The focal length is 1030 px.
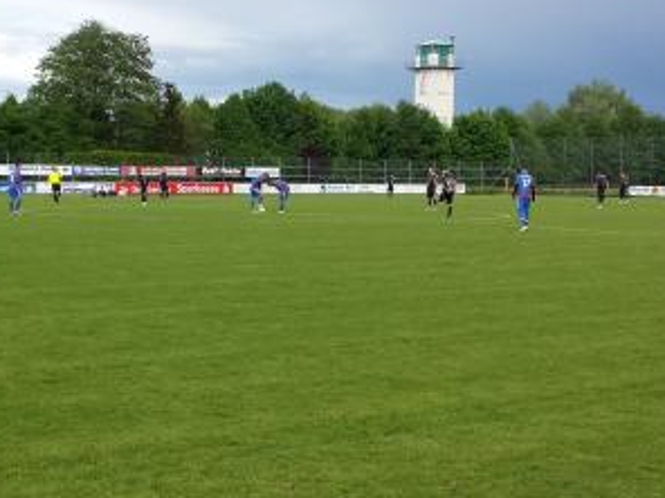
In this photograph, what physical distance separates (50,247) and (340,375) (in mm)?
13337

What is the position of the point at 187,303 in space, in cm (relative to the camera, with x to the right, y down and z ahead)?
(-179, 68, 1263)

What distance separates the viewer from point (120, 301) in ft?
41.4

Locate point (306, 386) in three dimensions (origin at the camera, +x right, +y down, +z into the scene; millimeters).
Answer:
(-211, 1098, 8271)

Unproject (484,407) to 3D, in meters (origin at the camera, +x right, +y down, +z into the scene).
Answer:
(1.10, 1.16, 7.82)

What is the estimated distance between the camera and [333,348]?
9975mm

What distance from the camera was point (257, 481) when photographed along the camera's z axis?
5.83 m

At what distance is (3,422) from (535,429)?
3603 millimetres

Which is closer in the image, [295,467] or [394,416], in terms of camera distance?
[295,467]

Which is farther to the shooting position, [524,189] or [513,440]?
[524,189]

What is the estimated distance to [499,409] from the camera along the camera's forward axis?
777 centimetres

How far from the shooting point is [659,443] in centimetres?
705

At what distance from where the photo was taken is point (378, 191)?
7787cm

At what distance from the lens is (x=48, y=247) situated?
2065cm

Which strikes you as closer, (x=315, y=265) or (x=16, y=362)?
(x=16, y=362)

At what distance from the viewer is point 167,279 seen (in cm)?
1523

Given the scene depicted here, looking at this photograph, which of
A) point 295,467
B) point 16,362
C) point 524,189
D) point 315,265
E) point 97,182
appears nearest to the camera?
point 295,467

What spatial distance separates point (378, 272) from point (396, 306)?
4097mm

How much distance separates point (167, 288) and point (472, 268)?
6.24 meters

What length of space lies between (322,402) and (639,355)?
3843 mm

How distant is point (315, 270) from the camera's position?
1734 cm

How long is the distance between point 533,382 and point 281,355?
7.37ft

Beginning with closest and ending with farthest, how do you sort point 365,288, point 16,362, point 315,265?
1. point 16,362
2. point 365,288
3. point 315,265
